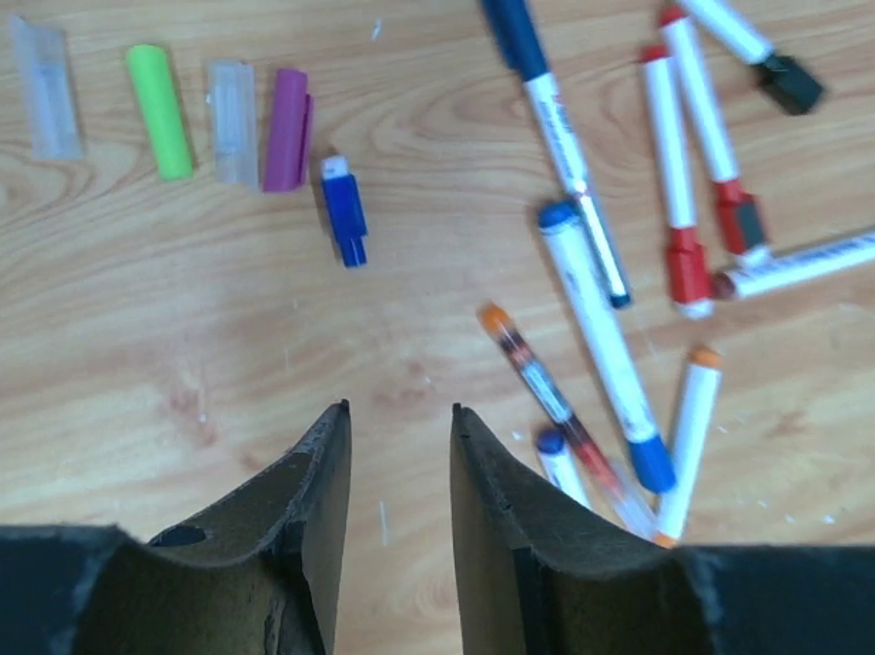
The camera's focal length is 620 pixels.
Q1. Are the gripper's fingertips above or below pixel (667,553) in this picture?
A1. above

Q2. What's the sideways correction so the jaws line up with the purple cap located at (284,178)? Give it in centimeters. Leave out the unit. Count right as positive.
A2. -4.2

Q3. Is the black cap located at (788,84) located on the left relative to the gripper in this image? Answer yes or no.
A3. no

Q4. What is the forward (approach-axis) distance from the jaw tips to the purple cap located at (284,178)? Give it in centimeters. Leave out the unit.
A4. 10.2

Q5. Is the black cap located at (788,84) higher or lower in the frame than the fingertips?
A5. higher

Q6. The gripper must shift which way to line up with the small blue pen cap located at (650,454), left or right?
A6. right

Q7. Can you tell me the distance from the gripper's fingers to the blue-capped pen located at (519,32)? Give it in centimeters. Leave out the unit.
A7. 15.3

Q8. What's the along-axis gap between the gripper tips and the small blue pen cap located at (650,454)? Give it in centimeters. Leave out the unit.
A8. 5.7

